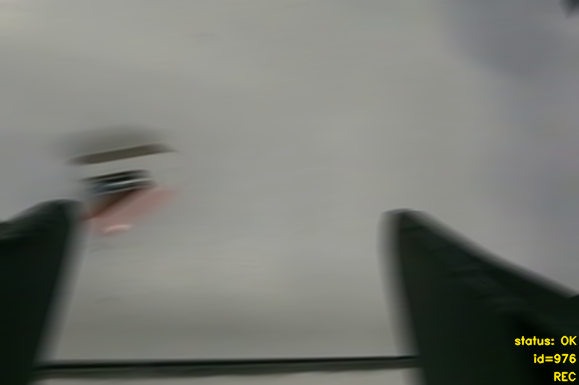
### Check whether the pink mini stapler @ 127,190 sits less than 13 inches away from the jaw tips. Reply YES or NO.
YES.

